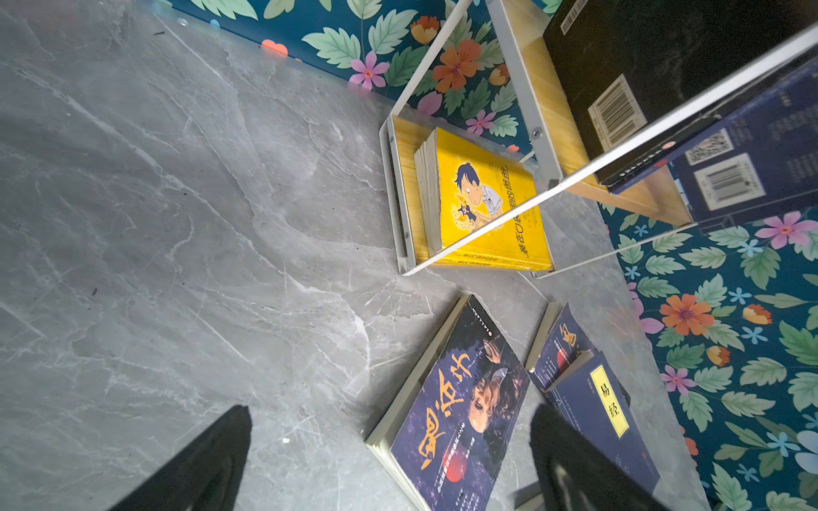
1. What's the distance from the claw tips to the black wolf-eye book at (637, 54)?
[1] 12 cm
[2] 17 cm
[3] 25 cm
3
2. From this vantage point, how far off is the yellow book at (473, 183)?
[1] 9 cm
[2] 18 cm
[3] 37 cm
3
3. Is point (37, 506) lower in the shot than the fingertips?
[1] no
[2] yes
2
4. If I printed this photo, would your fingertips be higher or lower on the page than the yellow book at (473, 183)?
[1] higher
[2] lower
2
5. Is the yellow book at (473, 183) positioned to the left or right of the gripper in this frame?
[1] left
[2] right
2
